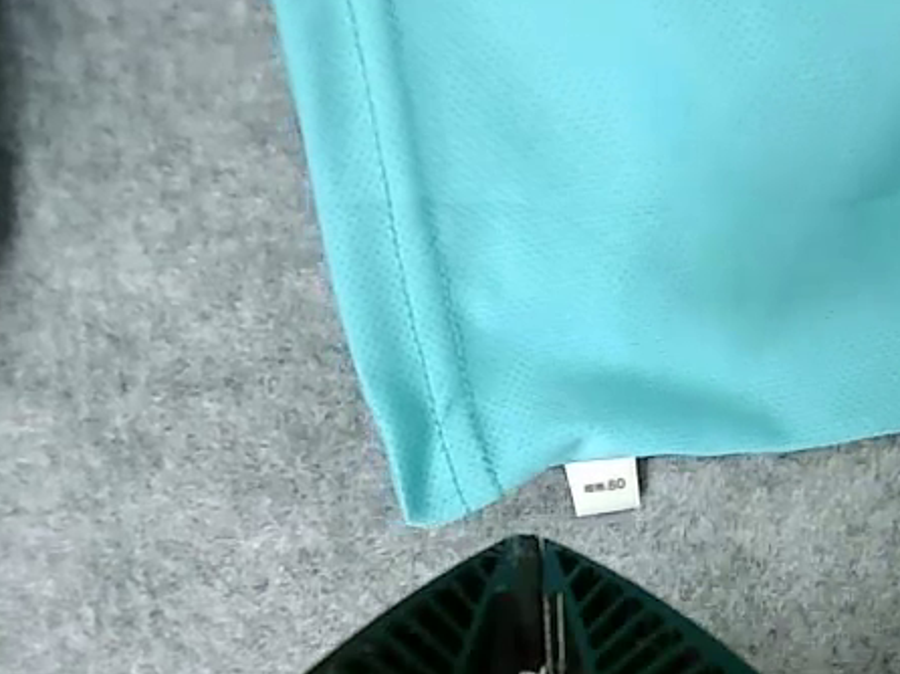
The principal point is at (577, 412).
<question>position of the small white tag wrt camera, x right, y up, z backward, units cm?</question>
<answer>[0.7, -1.5, -19.3]</answer>
